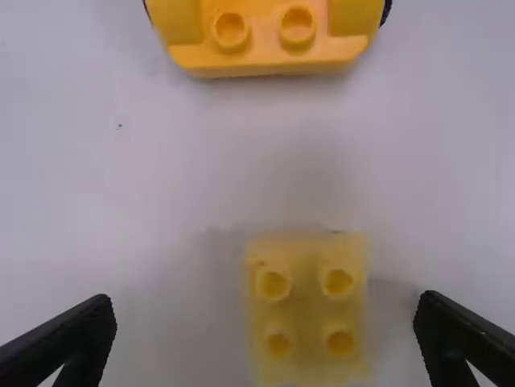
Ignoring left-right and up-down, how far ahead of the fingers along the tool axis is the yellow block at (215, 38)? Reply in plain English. The approach-axis offset between the TCP and the yellow block at (215, 38) is 1.8 cm.
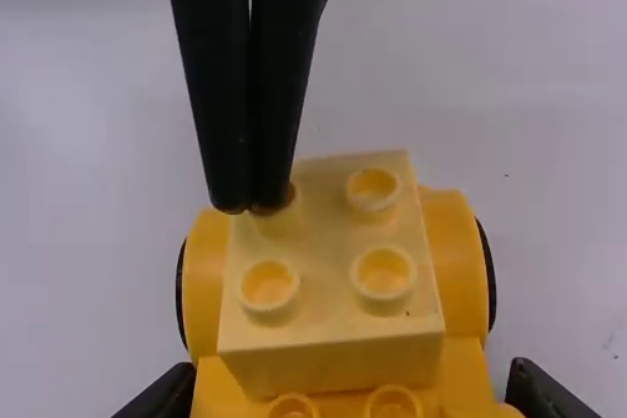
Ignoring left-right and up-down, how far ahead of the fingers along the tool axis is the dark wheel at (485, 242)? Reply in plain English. The approach-axis offset between the TCP and the dark wheel at (485, 242) is 1.5 cm.
